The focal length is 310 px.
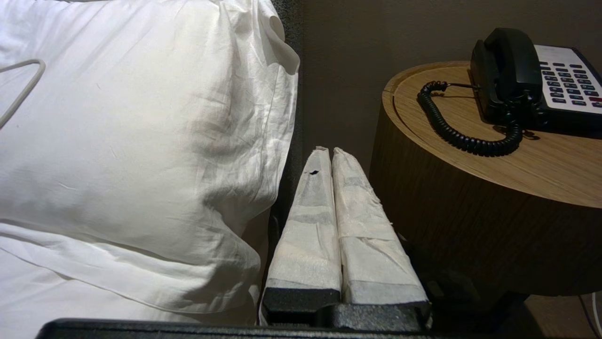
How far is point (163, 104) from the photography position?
0.939 feet

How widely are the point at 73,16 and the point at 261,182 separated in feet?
0.962

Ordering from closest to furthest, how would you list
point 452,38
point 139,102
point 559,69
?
point 139,102, point 559,69, point 452,38

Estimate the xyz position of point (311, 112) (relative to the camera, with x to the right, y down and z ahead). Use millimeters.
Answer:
(18, -154, 790)

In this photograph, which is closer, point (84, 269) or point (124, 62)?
point (84, 269)

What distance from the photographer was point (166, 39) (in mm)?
339

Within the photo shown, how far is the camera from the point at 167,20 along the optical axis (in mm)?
359

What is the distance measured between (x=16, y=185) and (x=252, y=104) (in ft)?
0.780

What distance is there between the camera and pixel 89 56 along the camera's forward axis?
0.315 metres

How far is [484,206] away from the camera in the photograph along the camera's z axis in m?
0.331

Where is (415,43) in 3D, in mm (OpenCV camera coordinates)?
(238, -276, 657)

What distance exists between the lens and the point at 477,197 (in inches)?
13.04

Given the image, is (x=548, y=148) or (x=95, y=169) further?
(x=548, y=148)

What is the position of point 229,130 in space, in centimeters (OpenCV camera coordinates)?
(-7.9, -4.6, 32.7)

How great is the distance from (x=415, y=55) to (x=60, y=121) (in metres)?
0.647

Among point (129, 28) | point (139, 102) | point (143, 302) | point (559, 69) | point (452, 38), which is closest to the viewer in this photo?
point (143, 302)

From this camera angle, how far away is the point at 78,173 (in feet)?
0.813

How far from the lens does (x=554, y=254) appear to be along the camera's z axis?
32.7 cm

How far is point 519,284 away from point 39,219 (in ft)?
1.638

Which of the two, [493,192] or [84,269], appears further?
[493,192]

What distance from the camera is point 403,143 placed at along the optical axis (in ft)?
1.289

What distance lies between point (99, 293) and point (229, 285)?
10.4cm

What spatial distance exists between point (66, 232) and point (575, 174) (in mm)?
505
